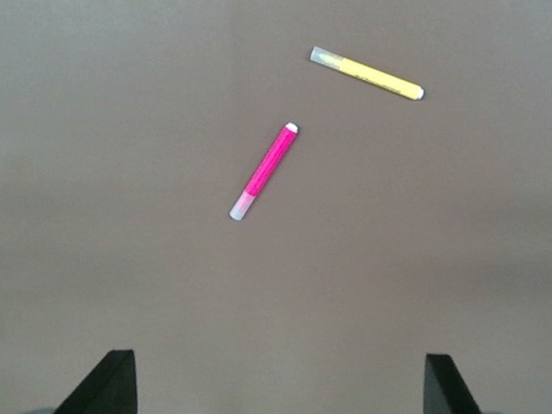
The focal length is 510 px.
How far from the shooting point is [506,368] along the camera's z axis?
25.12 inches

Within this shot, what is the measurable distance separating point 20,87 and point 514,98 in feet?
1.89

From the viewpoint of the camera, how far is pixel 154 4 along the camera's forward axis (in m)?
0.57

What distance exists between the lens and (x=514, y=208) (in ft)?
1.91

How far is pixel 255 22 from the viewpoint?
1.844 ft

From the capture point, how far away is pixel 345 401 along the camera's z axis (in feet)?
2.22

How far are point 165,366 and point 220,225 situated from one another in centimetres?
21.1

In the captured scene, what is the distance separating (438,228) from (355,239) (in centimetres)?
10.0

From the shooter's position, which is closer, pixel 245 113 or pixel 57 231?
pixel 245 113

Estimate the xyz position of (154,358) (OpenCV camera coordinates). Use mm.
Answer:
(-159, 198, 692)

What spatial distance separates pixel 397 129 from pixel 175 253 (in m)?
0.31

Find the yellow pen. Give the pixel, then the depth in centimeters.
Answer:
(366,74), 55.2 centimeters

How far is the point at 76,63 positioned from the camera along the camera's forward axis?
599 mm

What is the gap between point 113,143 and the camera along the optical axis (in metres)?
0.62

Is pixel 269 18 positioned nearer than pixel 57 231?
Yes

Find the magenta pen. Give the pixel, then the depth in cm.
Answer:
(262,172), 60.1 cm

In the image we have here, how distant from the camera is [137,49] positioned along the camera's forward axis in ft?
1.92

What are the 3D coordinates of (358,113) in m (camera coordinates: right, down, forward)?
(0.095, -0.108, 0.575)

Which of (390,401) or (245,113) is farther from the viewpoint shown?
(390,401)
